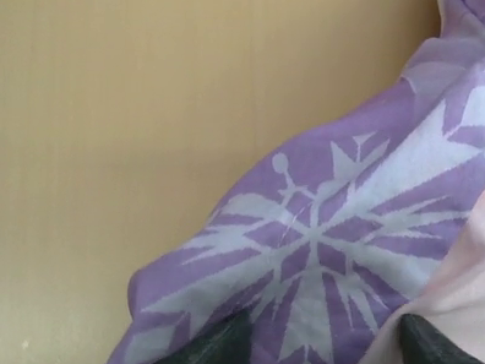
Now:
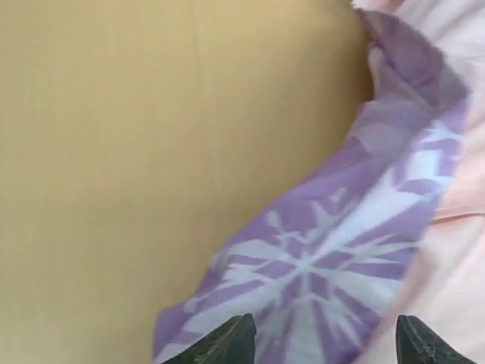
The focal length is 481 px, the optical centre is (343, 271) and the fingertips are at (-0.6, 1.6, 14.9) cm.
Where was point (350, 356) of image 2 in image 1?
[367, 343]
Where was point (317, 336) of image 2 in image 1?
[327, 312]
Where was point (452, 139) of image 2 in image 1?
out of view
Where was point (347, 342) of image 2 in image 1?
[364, 326]
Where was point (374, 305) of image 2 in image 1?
[403, 287]
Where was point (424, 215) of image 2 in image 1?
[480, 176]
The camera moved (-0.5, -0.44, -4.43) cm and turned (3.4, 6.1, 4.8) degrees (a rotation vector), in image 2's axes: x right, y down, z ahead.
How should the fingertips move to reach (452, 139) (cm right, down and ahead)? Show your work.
Same point in image 1: out of view, so can't triangulate
Estimated depth ≈ 18.5 cm
Right of the camera = (x - centre x) × depth / focal length = (452 - 343) × 18.5 / 481 = 4.2 cm
Down from the camera = (y - centre y) × depth / focal length = (139 - 271) × 18.5 / 481 = -5.1 cm
From the fingertips = (right, down, depth) - fingertips = (4.2, -5.1, 18.5) - (-0.6, 1.6, 14.9) = (4.8, -6.7, 3.6) cm
Between the fingers? no
